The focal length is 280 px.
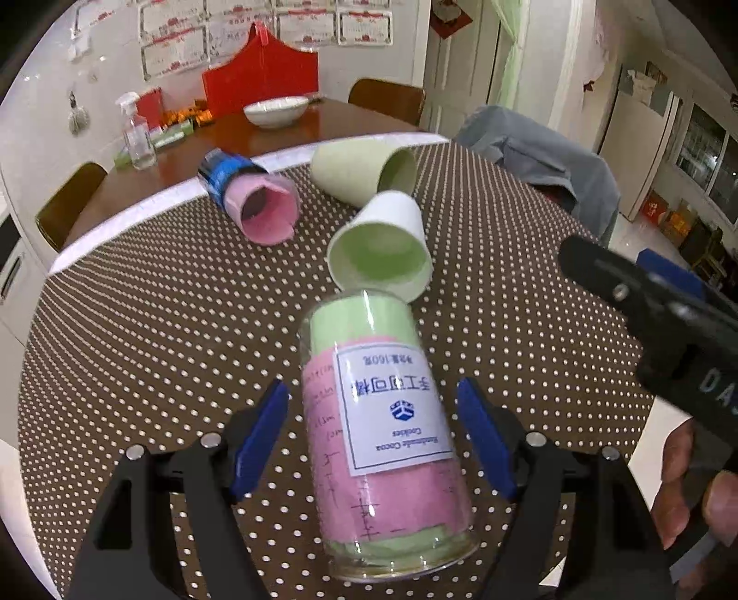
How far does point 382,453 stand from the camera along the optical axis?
0.093 meters

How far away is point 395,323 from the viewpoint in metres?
0.136

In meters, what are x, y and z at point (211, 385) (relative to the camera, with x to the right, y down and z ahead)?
(-0.114, 0.054, 0.174)

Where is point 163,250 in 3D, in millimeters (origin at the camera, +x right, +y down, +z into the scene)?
(-240, -68, 259)

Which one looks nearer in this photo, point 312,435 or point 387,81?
point 312,435

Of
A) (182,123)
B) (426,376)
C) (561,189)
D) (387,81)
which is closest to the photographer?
(426,376)

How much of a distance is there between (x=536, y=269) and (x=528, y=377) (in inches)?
5.28

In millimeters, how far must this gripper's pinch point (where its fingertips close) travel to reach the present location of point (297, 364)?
77

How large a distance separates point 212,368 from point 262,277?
9.4cm

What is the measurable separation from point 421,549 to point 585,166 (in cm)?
75.1

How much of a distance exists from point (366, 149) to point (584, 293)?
278mm

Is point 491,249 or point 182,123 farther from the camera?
point 182,123

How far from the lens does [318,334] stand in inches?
5.34

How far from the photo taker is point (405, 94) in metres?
0.729

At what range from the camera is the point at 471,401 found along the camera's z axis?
0.099 m

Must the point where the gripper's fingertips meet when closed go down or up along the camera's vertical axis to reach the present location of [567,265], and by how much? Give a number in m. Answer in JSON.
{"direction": "up", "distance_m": 0.053}

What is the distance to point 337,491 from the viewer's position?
0.298ft

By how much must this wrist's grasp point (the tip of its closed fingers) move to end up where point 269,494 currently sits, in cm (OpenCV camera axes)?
(-5.9, 7.3, 0.2)

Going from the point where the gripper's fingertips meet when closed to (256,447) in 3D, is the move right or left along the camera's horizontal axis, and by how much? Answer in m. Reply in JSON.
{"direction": "left", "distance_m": 0.035}

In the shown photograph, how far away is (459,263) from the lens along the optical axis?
259mm

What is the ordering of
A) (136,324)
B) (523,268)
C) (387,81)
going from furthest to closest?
(387,81), (523,268), (136,324)

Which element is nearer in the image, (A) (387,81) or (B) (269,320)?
(B) (269,320)

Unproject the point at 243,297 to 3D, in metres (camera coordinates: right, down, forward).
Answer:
(-0.107, -0.010, 0.222)

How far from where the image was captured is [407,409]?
0.345 feet

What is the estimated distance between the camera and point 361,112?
25.78 inches

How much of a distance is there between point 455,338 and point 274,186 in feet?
0.687

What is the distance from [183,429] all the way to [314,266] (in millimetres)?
173
